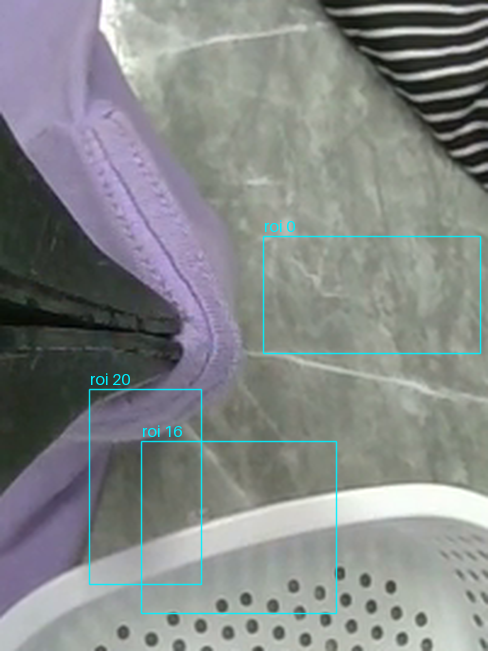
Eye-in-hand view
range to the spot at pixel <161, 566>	0.317 m
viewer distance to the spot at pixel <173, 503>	0.405 m
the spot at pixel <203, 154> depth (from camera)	0.417 m
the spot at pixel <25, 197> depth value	0.089 m
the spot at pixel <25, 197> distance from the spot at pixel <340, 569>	0.349 m
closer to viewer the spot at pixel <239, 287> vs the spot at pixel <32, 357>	the spot at pixel <32, 357>
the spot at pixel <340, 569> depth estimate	0.411 m
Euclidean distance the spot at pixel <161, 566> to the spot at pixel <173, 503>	0.088 m
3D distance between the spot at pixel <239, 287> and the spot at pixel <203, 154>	0.060 m
